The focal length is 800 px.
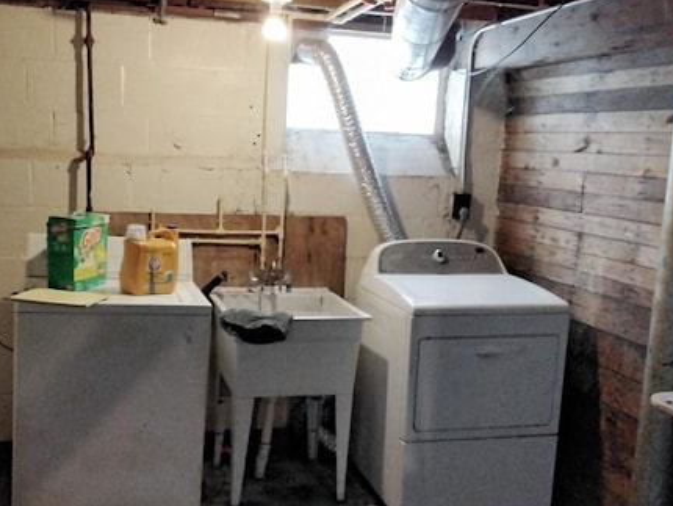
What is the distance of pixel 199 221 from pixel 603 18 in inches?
68.8

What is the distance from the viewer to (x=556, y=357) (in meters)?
2.90

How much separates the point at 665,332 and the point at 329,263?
156 cm

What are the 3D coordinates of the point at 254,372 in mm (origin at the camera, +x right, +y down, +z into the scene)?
(-285, 412, 2724)

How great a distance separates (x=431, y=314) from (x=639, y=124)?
96 centimetres

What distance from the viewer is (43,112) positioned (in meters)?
3.23

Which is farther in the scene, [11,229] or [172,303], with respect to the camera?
[11,229]

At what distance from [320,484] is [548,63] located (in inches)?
75.5

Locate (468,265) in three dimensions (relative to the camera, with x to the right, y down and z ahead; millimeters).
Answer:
(552, 54, 3377)

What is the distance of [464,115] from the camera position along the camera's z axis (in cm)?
365

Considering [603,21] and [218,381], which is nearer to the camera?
[603,21]

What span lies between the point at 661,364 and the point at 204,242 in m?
1.87

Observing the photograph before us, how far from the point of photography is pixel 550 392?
2.91 m

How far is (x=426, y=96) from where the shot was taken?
3.87 meters

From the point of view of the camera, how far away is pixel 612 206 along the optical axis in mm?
2941

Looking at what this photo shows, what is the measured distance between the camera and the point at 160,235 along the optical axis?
9.23 feet

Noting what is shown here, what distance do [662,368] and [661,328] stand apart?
0.12 metres

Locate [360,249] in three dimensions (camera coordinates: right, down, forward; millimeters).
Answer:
(109, -13, 3633)

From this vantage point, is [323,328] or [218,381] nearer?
[323,328]

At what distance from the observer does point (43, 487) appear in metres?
2.49

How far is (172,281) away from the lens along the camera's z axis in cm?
270
